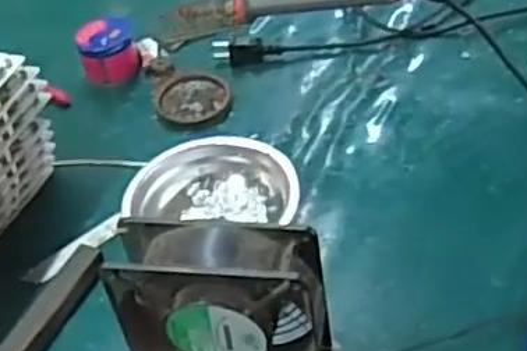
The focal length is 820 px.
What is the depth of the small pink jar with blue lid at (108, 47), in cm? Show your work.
Edge pixels: (97, 19), (118, 85)
Actual span ≈ 6.5 cm
Span in pixels = √((118 - 97)² + (85 - 19)²) = 69 px
Depth = focal length × actual span / span in pixels = 820 × 6.5 / 69 = 77.2 cm
